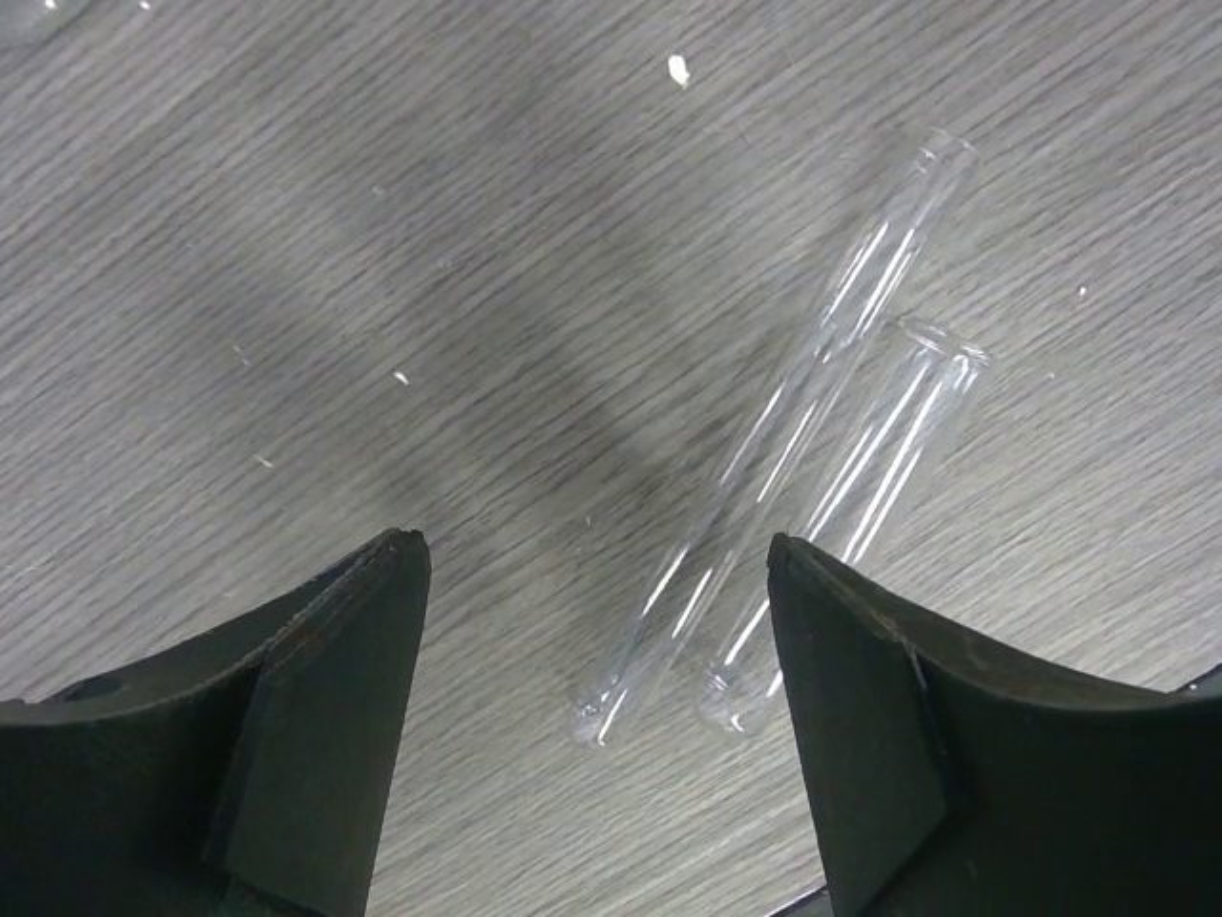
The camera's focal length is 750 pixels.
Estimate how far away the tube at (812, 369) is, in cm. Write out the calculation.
Actual size ≈ 15.6 cm
Edges: (587, 743), (952, 138)
Size in pixels = √((952 − 587)² + (743 − 138)²) = 707 px
Depth = focal length × actual size ÷ size in pixels = 750 × 15.6 ÷ 707 = 16.5 cm
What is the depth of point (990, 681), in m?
0.077
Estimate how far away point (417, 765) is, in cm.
18.1
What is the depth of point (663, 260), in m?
0.151
